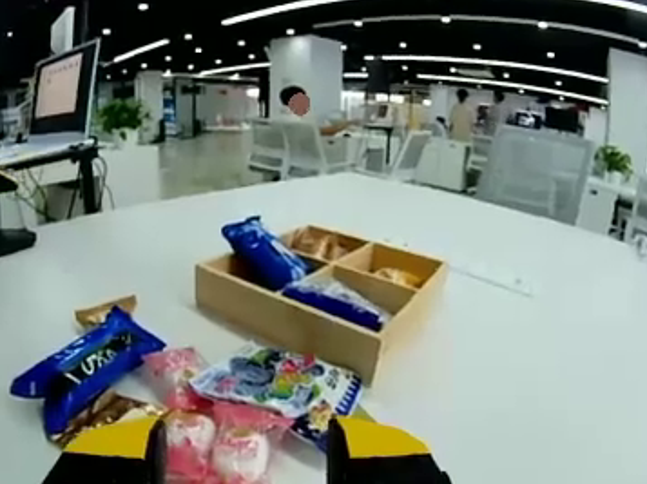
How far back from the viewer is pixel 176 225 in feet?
2.08

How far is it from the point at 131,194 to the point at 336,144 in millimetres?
2069

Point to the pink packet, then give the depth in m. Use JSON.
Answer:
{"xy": [214, 455], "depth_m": 0.178}

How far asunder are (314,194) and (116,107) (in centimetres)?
164.3

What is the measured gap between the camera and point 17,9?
610 millimetres

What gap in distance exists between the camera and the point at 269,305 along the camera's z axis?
324mm

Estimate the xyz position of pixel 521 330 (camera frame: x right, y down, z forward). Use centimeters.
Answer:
(22.4, 9.5, 37.8)

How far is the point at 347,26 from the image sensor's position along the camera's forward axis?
16.823 ft

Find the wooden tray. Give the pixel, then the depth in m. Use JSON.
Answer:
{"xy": [292, 321], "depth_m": 0.313}

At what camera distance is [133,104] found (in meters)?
1.94

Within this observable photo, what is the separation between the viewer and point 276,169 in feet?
11.17

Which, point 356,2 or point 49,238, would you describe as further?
point 356,2

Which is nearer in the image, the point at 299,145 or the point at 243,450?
the point at 243,450

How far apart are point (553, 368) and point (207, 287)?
35.7 cm

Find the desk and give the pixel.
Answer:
(579, 368)

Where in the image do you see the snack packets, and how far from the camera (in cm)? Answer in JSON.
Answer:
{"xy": [214, 416], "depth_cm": 21.3}

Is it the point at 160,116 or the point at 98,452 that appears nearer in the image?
the point at 98,452

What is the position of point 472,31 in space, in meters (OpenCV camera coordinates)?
(2.396, -3.107, 4.856)

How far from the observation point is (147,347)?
0.26 metres

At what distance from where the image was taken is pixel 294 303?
0.31m

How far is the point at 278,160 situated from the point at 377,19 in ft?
10.08
